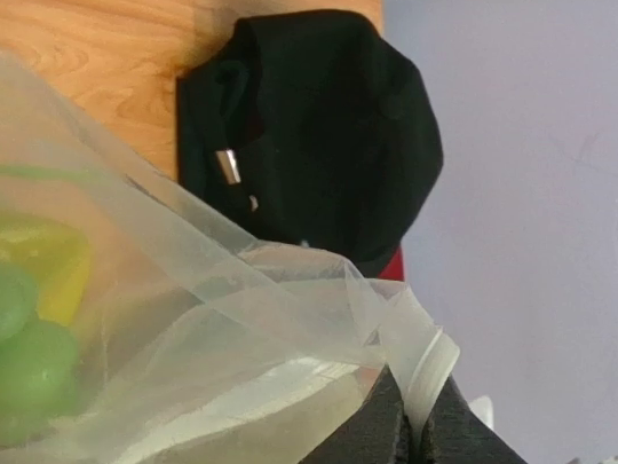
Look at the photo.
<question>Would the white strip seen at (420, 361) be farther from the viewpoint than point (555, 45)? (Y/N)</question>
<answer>N</answer>
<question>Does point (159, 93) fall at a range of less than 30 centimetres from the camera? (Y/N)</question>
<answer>N</answer>
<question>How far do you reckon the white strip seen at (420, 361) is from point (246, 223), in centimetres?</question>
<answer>approx 34.5 centimetres</answer>
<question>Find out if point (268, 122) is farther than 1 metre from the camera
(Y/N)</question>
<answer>N</answer>
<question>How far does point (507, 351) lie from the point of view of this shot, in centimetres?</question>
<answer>Roughly 81.1 centimetres from the viewpoint.</answer>
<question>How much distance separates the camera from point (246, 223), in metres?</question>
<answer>About 0.466 metres.</answer>
